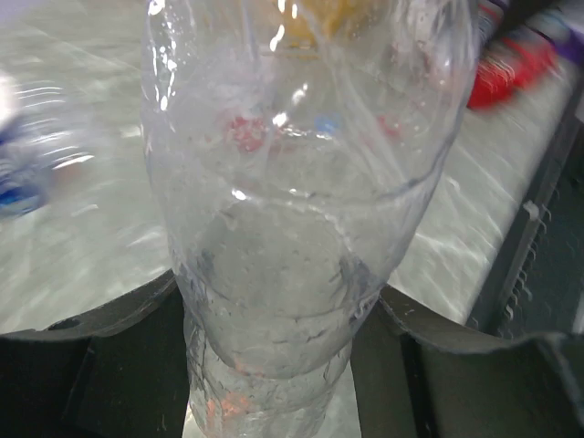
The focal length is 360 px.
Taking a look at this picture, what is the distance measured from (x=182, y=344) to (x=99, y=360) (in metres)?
0.049

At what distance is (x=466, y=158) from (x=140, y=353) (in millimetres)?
456

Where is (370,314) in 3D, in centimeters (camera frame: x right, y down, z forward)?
(2.2, 2.6, 10.1)

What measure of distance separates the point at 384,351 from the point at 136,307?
2.43 inches

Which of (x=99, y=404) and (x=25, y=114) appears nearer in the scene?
(x=99, y=404)

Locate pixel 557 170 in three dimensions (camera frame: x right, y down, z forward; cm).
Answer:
(34.0, -6.5, 45.1)

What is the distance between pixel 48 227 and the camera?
14.12 inches

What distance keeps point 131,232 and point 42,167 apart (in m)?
0.122

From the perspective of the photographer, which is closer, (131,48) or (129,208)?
(129,208)

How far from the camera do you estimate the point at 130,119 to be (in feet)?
1.418

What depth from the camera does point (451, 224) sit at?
1.304 ft

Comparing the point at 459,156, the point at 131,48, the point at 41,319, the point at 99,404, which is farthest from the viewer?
the point at 131,48

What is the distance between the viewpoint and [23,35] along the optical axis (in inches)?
19.06

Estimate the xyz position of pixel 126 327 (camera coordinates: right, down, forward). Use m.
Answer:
(-0.035, 0.022, 0.075)

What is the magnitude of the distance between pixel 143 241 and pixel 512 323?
37.7 cm

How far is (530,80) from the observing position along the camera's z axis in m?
0.460

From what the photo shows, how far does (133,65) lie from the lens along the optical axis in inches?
18.65

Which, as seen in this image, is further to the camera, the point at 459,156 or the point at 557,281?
the point at 459,156

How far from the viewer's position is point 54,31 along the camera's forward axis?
49.3cm

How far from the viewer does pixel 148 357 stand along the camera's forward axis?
0.085m

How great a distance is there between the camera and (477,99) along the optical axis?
1.518 feet

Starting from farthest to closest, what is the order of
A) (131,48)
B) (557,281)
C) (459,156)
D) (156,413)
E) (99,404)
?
(131,48), (459,156), (557,281), (156,413), (99,404)

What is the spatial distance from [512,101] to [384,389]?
0.546 meters
